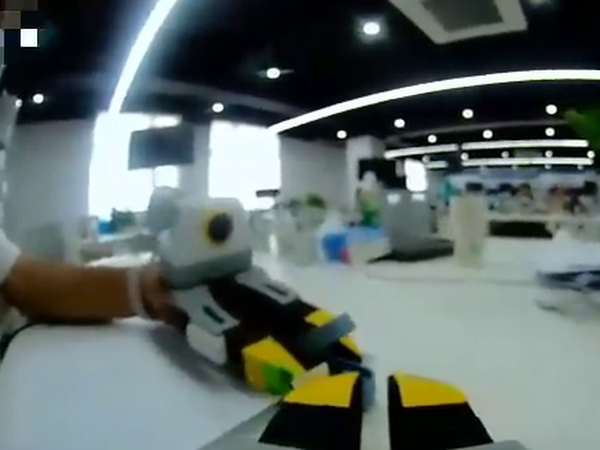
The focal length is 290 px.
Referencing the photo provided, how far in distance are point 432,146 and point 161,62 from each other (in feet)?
15.75

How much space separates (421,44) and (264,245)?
10.832 ft

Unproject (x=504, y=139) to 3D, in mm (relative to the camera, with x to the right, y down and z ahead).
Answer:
(3690, -1694, 4324)

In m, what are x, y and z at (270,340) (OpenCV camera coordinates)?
(-0.020, 0.069, 0.168)

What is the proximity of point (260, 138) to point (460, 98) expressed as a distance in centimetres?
368.6

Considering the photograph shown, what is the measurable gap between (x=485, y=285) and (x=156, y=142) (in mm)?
2395

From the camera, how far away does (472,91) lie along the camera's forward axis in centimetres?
383.4

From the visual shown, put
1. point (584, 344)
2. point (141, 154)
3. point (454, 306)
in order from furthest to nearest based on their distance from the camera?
point (141, 154) → point (454, 306) → point (584, 344)

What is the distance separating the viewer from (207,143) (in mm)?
4733

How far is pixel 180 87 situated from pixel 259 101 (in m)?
1.34

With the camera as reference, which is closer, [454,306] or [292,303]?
[292,303]

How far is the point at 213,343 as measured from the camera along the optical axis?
169mm

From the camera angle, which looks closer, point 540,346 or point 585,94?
point 540,346

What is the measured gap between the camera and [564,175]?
3.34m

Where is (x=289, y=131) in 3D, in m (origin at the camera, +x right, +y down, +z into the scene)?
(-0.264, -1.879, 5.735)

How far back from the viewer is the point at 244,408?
154 millimetres

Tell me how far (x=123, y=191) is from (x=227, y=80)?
2.21m

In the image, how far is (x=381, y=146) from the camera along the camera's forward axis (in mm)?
5433

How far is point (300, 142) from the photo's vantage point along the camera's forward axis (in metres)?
5.87

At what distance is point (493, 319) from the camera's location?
0.761 ft

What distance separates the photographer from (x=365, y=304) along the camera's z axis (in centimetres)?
33.1

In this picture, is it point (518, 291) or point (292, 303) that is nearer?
point (292, 303)

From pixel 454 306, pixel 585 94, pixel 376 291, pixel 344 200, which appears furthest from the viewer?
pixel 344 200
